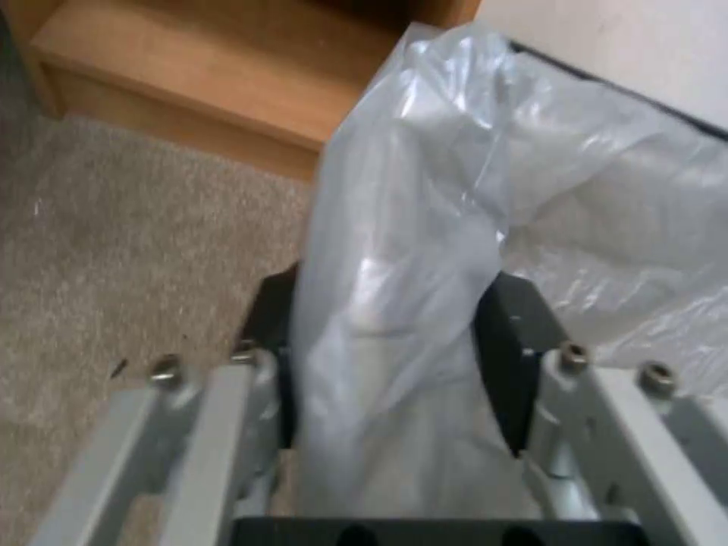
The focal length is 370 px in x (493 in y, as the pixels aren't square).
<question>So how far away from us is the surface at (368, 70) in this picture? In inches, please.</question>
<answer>18.1 in</answer>
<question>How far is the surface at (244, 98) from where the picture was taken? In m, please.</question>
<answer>0.383 m</answer>
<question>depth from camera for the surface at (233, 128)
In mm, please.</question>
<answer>392 mm</answer>
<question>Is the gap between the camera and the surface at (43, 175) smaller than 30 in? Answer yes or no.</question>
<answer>yes</answer>
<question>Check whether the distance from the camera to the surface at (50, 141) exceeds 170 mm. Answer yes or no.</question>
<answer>yes</answer>
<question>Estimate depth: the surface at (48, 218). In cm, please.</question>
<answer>34.5 cm</answer>
